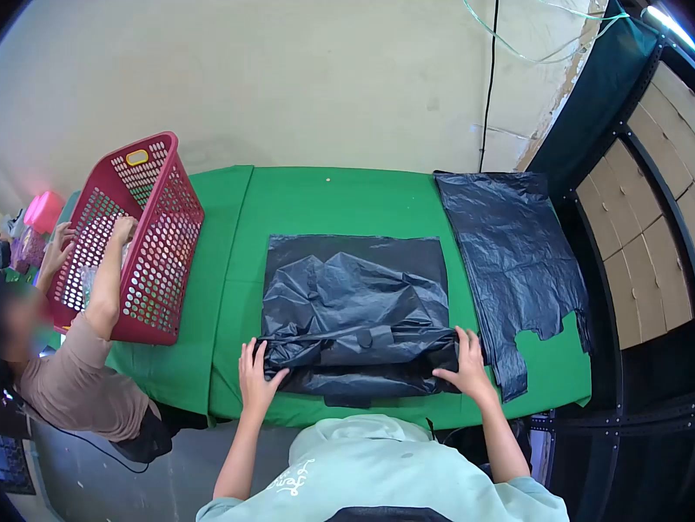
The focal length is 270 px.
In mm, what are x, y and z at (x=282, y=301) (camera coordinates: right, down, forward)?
(-156, 96, 621)

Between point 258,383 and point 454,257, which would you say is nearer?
point 258,383

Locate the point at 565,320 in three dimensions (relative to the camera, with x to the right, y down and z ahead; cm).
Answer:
(71.9, 19.3, 64.1)

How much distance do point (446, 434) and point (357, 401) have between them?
0.67 meters

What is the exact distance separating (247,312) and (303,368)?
0.721ft

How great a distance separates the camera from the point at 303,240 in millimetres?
726

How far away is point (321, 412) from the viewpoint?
1.870ft

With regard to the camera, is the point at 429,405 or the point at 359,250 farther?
the point at 359,250

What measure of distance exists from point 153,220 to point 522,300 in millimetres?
1011

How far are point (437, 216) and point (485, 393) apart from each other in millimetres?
564

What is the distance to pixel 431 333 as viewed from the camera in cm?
51.7

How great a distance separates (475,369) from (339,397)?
0.31 metres

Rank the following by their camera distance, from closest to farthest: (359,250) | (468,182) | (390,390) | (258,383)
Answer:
(258,383) → (390,390) → (359,250) → (468,182)

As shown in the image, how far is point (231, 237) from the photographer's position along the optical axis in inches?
29.94

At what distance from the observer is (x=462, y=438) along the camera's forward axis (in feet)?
3.42

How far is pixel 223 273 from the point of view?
2.314 feet

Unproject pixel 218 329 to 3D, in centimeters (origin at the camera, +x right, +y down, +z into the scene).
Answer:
(-34.0, 17.8, 62.9)

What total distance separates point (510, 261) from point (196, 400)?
98.9cm

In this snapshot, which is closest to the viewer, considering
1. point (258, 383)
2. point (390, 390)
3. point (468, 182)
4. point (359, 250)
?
point (258, 383)

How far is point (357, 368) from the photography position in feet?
1.80

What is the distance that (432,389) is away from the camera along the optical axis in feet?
1.68

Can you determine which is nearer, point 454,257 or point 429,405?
point 429,405

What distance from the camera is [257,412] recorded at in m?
0.42
